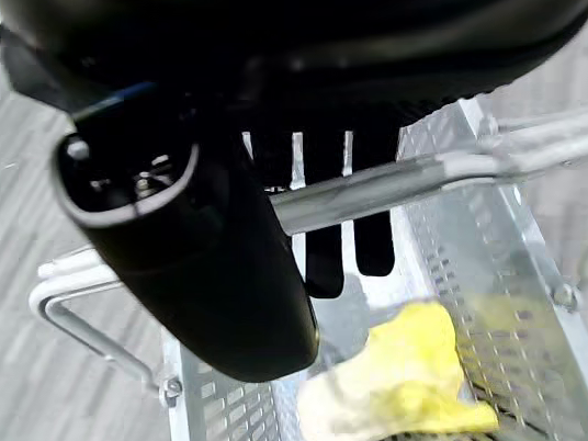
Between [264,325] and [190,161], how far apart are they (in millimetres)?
44

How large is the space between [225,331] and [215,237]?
0.095ft

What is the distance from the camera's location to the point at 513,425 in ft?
0.871

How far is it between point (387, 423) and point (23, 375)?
40.64 inches

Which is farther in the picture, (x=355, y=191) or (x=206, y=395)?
(x=206, y=395)

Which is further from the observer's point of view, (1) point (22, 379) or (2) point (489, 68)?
(1) point (22, 379)

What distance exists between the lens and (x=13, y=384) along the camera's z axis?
2.902 ft

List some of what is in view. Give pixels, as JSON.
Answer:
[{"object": "pale yellow vegetable", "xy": [405, 387]}]

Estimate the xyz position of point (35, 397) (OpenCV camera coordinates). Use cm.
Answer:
(-66.7, 45.8, 84.1)

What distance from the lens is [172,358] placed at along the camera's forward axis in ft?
0.786

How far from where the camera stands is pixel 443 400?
0.985ft

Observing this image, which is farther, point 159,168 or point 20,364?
point 20,364

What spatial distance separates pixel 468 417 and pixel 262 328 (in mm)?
304

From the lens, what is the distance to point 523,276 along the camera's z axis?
0.217m

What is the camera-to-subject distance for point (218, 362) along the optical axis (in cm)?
8.7

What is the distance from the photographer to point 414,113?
0.236 feet

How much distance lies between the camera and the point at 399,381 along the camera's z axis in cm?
31.4

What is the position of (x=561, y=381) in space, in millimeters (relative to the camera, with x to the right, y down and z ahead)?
(170, 102, 204)
